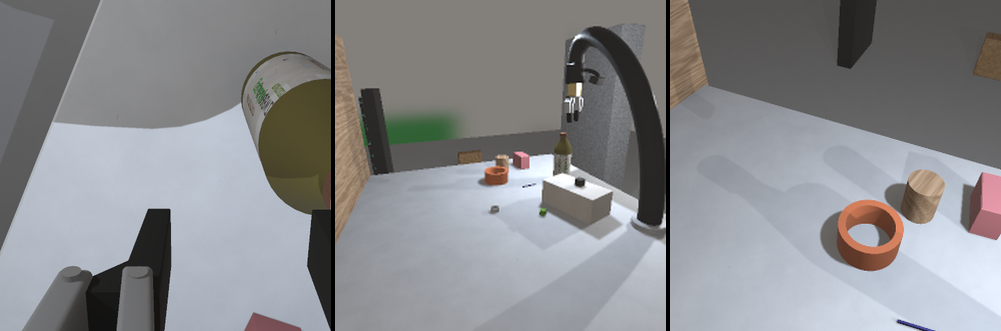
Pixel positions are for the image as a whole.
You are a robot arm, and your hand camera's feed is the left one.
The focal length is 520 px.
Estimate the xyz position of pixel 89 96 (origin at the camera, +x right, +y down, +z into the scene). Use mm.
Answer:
(-56, -51, 390)

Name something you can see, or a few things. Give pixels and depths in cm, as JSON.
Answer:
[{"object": "bottle", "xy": [325, 142], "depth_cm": 21.8}]

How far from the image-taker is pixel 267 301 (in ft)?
1.440

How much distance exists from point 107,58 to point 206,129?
90mm

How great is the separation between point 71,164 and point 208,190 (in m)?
0.109

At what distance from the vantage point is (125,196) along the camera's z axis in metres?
0.415

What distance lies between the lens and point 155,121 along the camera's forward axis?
1.290ft

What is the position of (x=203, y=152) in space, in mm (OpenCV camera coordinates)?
(30, -10, 399)

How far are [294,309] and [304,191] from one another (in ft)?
0.799

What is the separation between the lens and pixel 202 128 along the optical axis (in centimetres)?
39.3

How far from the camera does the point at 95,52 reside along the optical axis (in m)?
0.379

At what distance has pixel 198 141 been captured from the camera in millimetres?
396

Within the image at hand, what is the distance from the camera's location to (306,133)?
228 mm

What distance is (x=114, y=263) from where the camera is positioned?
435 millimetres
